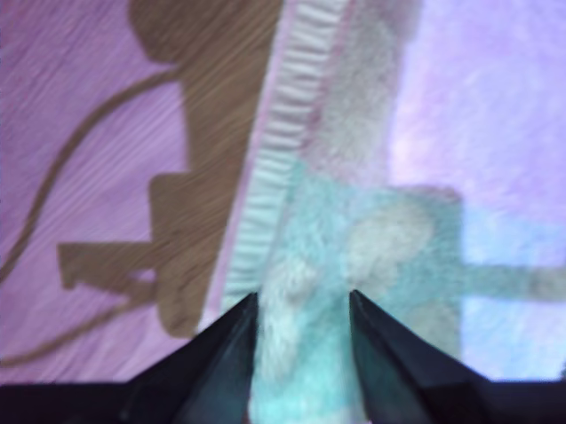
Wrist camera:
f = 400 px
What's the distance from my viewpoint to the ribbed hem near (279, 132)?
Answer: 141mm.
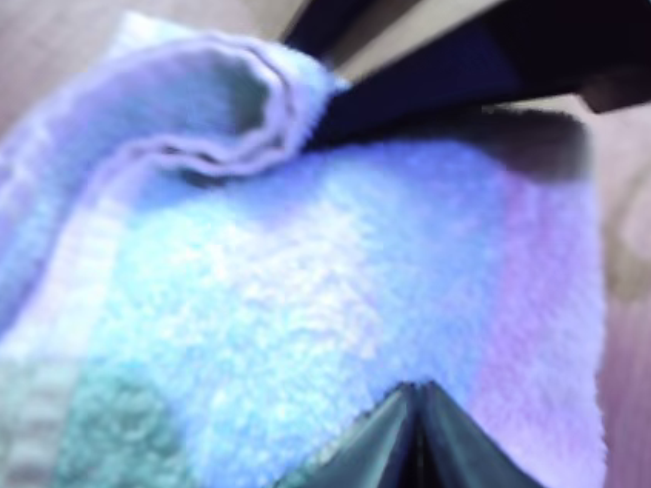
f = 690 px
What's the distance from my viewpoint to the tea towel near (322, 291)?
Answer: 133mm.
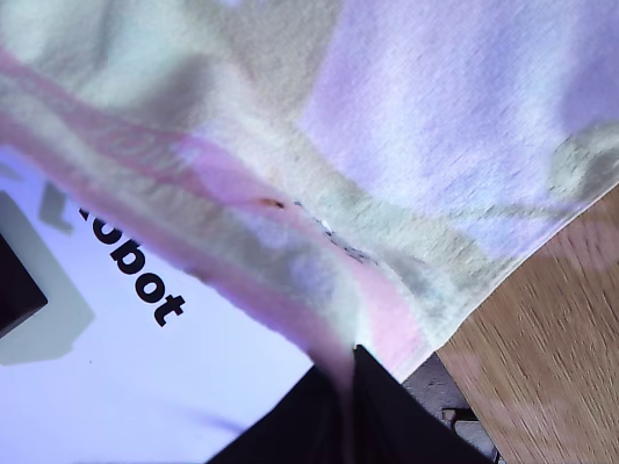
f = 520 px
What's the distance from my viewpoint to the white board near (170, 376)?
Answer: 266mm.
